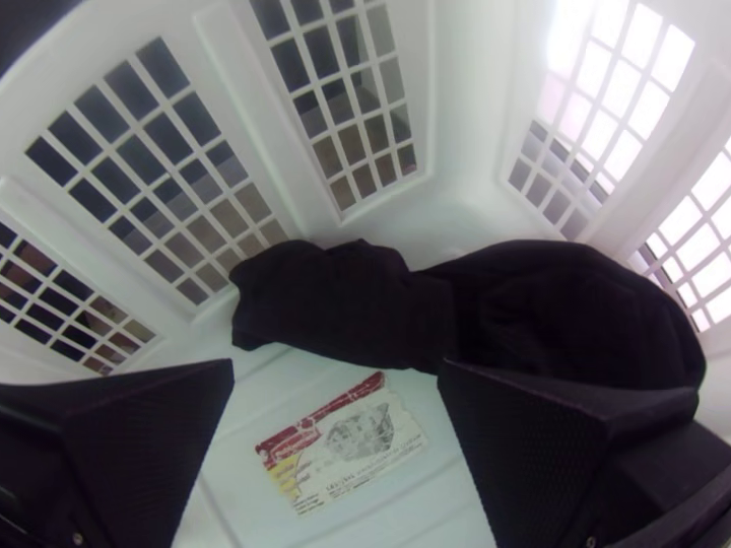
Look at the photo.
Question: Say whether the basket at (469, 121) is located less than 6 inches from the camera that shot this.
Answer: no

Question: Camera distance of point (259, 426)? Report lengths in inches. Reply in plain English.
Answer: I'd estimate 9.4 inches.

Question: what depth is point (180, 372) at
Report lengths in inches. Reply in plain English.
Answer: Its depth is about 2.9 inches.

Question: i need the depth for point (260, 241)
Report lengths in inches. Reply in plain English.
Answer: Looks like 10.6 inches.

